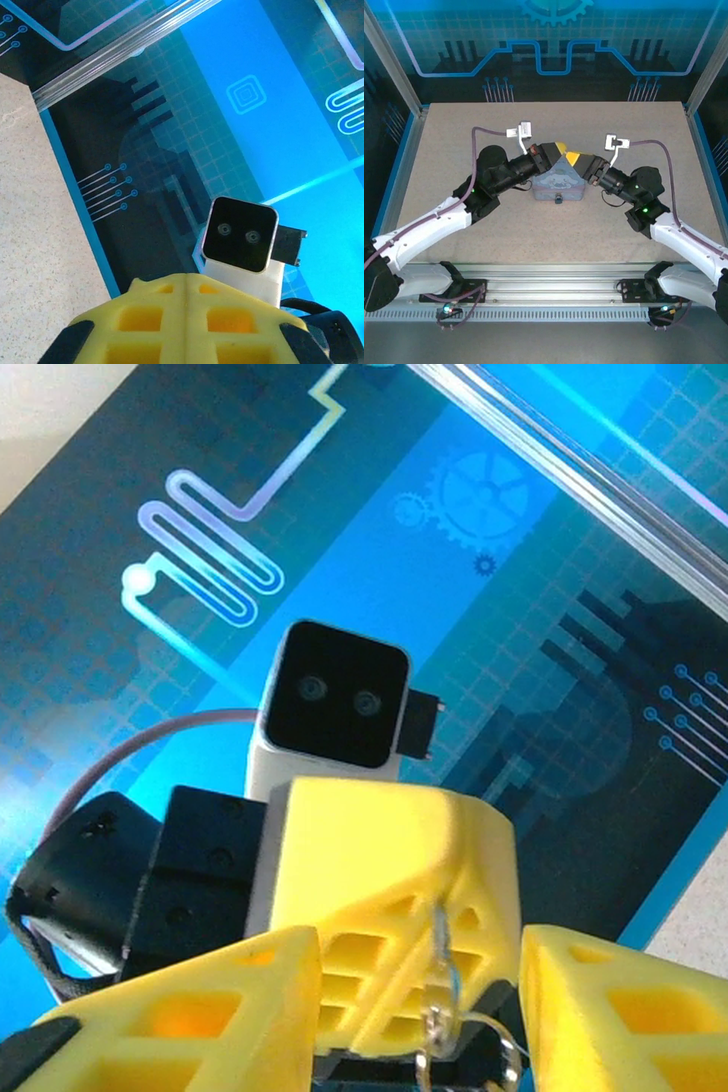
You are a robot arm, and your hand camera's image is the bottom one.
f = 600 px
What's the left/right, up/down, in/out move that gets the jaws onto the key @ (438, 980)? Tell me briefly.
=> I'd say 0.4cm right, 1.7cm down and 1.0cm forward.
